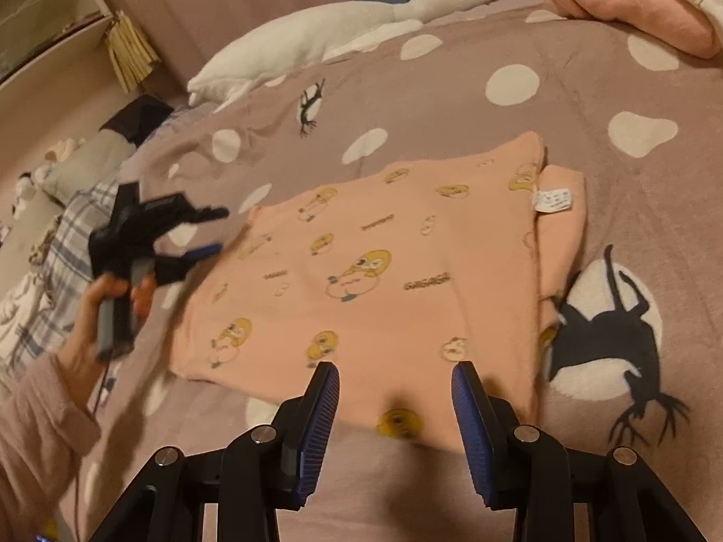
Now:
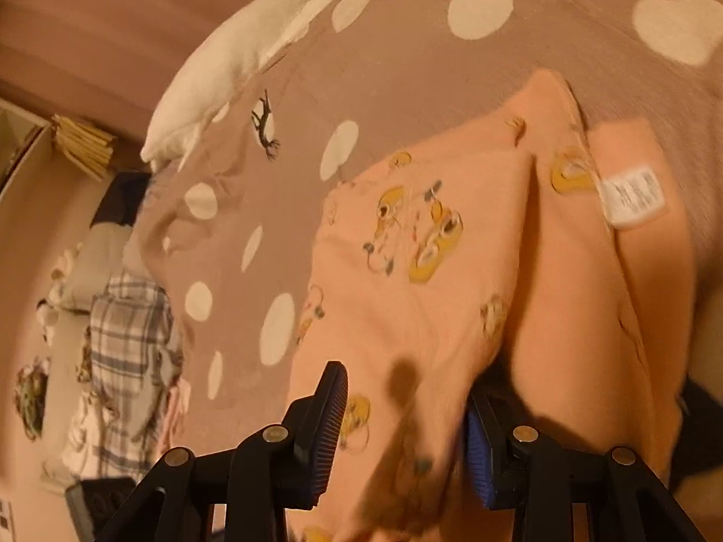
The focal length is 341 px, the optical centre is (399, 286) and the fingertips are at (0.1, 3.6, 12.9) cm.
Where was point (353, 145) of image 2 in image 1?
[378, 147]
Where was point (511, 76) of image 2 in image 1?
[511, 135]
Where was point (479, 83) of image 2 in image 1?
[488, 134]
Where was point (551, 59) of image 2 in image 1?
[543, 131]
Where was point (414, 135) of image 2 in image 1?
[428, 155]
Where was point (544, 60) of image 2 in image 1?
[538, 130]
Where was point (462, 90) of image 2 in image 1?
[475, 136]
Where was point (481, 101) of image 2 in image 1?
[483, 145]
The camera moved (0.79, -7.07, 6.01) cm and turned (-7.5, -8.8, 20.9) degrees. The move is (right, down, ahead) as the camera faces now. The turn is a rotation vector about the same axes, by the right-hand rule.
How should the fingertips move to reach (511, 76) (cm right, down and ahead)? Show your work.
In image 1: (511, 135)
Lens distortion: too large to triangulate
Depth by eye ≈ 17.8 cm
Right of the camera ≈ 7.1 cm
Down from the camera ≈ -13.4 cm
Offset = (right, down, depth) - fingertips = (7.1, -13.4, 17.8) - (0.1, 3.6, 12.9) = (7.0, -17.0, 4.9) cm
Between the fingers? no
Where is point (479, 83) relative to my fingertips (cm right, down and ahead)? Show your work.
In image 1: (488, 134)
Lens distortion: too large to triangulate
Depth by eye ≈ 19.9 cm
Right of the camera ≈ 5.5 cm
Down from the camera ≈ -13.9 cm
Offset = (right, down, depth) - fingertips = (5.5, -13.9, 19.9) - (0.1, 3.6, 12.9) = (5.4, -17.5, 7.0) cm
Between the fingers? no
